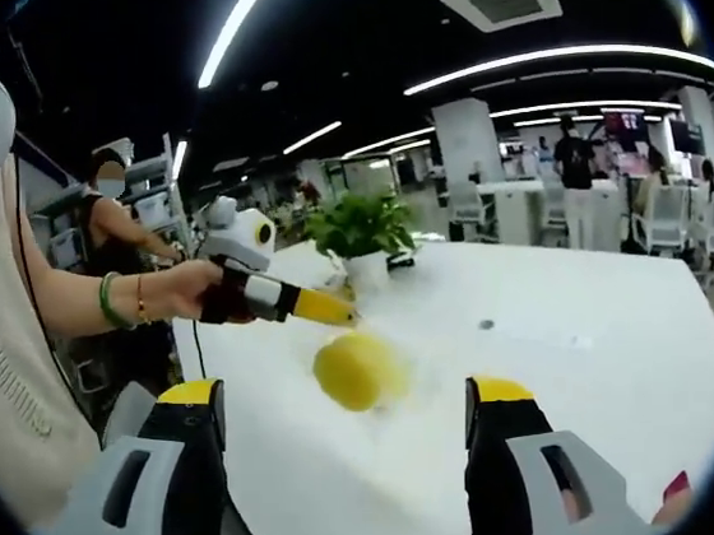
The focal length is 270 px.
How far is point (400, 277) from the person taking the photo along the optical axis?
0.967 metres

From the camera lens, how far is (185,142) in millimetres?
3590

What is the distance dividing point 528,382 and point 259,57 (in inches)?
139.39

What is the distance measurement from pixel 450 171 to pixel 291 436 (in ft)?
19.140

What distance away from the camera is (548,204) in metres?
2.408

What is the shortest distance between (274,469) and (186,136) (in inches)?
193.25

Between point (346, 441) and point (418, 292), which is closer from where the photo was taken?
point (346, 441)

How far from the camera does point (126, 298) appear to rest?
0.740ft

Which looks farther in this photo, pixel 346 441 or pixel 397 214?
pixel 397 214

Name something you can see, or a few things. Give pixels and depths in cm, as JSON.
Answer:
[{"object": "white pot", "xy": [369, 271], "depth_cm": 86.9}]

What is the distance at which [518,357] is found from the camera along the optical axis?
43.2 centimetres

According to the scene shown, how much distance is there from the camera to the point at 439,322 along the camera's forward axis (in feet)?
2.055

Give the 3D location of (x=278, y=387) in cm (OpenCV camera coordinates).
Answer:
(-16.3, 25.5, 51.3)

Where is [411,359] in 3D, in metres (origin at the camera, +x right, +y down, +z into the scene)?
(0.112, 0.189, 0.525)

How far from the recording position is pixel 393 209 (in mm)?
863

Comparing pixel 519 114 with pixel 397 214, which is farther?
pixel 519 114

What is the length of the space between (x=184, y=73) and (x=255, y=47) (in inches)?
33.59

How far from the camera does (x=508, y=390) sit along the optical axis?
0.083 m
